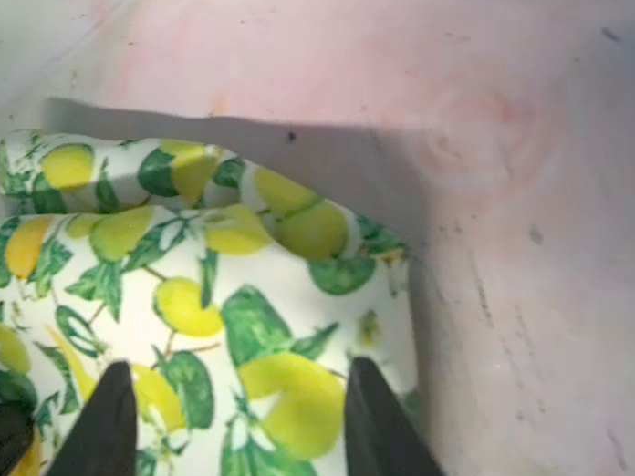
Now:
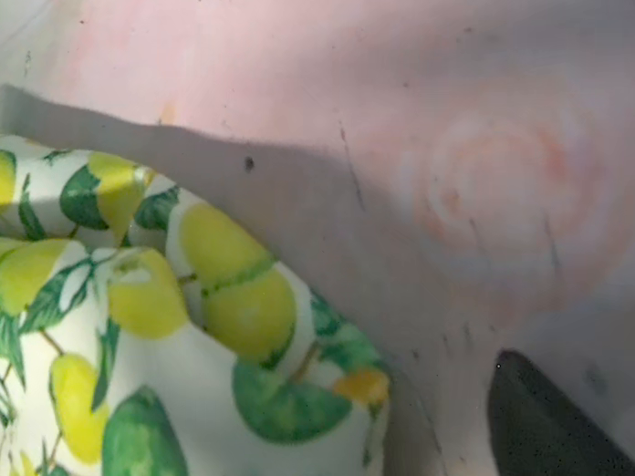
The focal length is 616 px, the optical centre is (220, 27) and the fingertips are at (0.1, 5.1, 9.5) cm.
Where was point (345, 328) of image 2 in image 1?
[382, 233]
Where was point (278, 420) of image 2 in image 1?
[341, 283]
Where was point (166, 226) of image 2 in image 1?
[238, 183]
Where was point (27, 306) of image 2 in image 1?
[129, 252]
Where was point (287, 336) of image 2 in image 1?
[343, 241]
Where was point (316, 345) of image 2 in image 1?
[363, 245]
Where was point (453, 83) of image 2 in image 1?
[440, 68]
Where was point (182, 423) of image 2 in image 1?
[278, 301]
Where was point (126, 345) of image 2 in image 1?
[225, 262]
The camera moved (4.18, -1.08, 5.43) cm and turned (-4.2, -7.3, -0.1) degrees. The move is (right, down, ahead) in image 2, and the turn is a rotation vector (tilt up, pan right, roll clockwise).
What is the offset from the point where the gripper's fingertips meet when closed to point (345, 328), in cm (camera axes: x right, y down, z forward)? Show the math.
Match in image 1: (382, 233)
Lens distortion: small
Without the rotation = (382, 233) rotated by (4.2, 7.3, 0.1) degrees = (464, 192)
Disparity in y = 192 - 328 = -136 px
Pixels from centre = 192 - 27 = 165 px
Depth = (focal length · move down - pixels from centre · move ahead) / disparity = (616 · (-1.08) - 165 · 5.43) / (-136) = (-665.28 - 895.95) / (-136) = -1561.23 / (-136) = 11.5 cm
Right of the camera ≈ 2.3 cm
Down from the camera ≈ 5.2 cm
Offset = (right, down, depth) - fingertips = (2.3, 5.2, 11.5) - (0.1, 5.1, 9.5) = (2.2, 0.1, 2.0) cm
If I closed now, would that point be between the fingertips? no
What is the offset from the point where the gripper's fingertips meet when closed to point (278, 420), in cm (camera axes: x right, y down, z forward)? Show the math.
Match in image 1: (341, 283)
Lens distortion: small
Without the rotation = (341, 283) rotated by (4.2, 7.3, 0.1) degrees = (420, 239)
Disparity in y = 239 - 420 = -181 px
Pixels from centre = 239 - 27 = 212 px
Depth = (focal length · move down - pixels from centre · move ahead) / disparity = (616 · (-1.08) - 212 · 5.43) / (-181) = (-665.28 - 1151.16) / (-181) = -1816.44 / (-181) = 10.0 cm
Right of the camera ≈ 0.9 cm
Down from the camera ≈ 5.9 cm
Offset = (right, down, depth) - fingertips = (0.9, 5.9, 10.0) - (0.1, 5.1, 9.5) = (0.8, 0.8, 0.5) cm
If I closed now, would that point be between the fingertips? maybe
